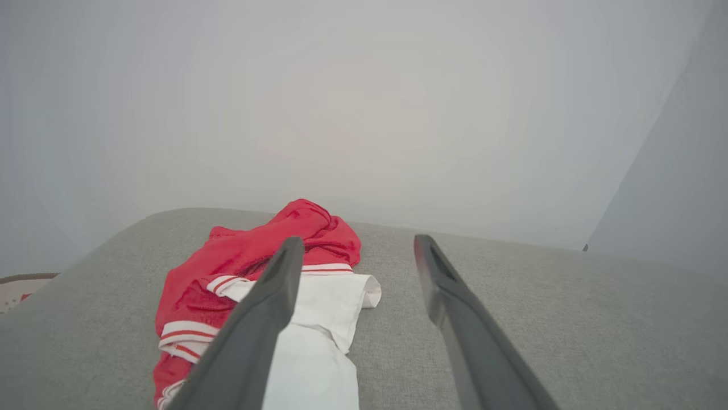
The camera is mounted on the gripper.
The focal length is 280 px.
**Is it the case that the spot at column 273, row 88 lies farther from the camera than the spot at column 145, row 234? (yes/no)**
yes

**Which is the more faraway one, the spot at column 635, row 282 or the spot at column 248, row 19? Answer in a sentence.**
The spot at column 248, row 19 is deeper.

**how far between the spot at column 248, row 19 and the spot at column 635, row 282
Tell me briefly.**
Roughly 682 mm in a straight line.

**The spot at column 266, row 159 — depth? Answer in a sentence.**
Its depth is about 591 mm.

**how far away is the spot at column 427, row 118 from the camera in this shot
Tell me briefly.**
Approximately 559 mm.

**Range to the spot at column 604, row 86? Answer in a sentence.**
It's 535 mm away.

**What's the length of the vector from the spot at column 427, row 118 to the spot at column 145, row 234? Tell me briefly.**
About 510 mm apart.

